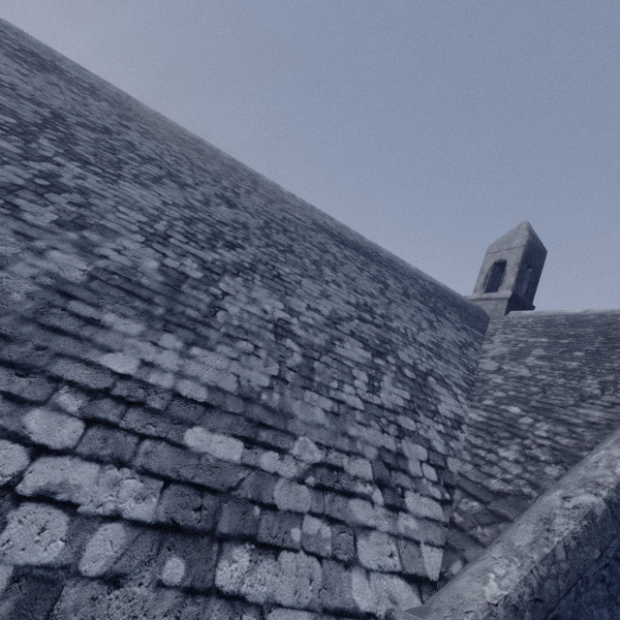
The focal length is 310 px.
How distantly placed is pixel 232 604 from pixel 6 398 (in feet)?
7.07

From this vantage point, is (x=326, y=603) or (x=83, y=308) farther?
(x=83, y=308)

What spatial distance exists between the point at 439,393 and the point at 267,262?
12.6 ft

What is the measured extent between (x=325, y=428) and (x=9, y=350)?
3.02 metres

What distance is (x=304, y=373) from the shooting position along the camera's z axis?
4.06 meters

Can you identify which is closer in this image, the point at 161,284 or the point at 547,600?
the point at 547,600

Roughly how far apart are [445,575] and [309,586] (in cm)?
155

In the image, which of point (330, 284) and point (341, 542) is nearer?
point (341, 542)

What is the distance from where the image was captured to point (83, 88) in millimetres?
7047

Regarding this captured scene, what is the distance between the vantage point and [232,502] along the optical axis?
2.56 m

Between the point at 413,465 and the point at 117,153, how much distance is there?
697 cm

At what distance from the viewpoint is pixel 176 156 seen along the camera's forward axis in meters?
6.97

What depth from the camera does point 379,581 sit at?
2.74m

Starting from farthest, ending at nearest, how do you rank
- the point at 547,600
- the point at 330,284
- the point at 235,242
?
the point at 330,284 → the point at 235,242 → the point at 547,600

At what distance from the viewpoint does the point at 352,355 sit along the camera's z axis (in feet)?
16.1

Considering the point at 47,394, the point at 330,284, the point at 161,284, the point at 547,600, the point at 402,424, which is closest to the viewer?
the point at 47,394

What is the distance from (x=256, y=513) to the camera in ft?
8.51

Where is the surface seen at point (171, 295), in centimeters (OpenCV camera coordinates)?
(-168, -17, 377)

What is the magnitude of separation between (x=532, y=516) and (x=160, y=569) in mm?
3394

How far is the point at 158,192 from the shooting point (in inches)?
209

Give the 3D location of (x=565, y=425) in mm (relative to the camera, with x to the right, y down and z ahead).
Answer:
(3728, 1691, 4527)

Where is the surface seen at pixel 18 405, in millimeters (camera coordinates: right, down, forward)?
(-2118, 694, 2256)

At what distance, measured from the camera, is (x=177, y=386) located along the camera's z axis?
301 cm
